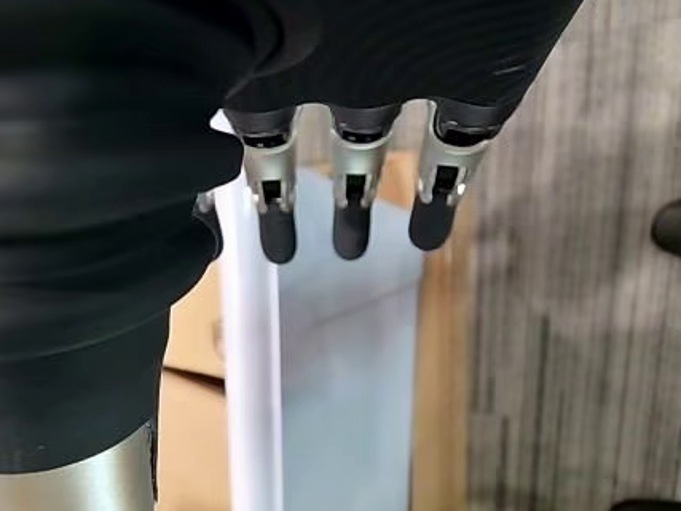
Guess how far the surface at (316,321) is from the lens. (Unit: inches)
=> 13.2 inches
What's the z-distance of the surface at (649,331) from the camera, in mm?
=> 571 millimetres
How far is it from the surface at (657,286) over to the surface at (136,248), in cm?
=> 63.0 centimetres
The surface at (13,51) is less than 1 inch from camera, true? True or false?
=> false
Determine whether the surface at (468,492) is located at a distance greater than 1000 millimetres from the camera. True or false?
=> false
